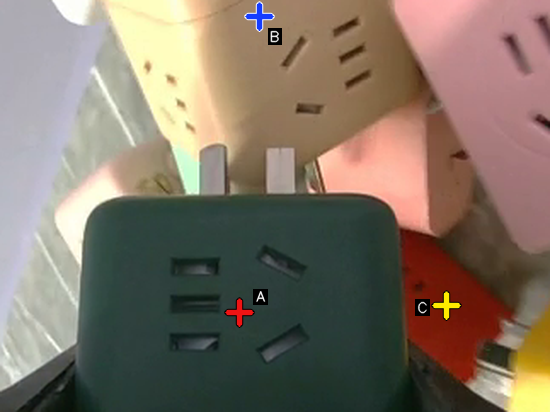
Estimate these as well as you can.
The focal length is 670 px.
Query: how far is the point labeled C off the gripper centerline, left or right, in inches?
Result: Right: 2.3 inches.
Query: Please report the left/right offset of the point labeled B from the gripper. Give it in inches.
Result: Right: 0.1 inches.
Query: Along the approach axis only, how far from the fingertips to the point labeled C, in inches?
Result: 1.5 inches.
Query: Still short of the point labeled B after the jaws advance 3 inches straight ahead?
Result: No.
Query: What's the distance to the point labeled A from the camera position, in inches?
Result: 4.3 inches.
